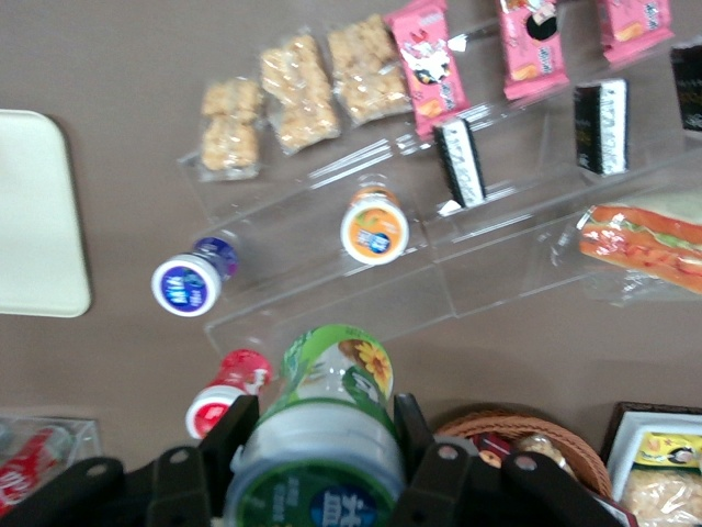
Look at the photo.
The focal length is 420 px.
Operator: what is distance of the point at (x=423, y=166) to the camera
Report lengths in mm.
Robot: The depth is 493 mm.
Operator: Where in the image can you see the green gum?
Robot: (x=324, y=434)
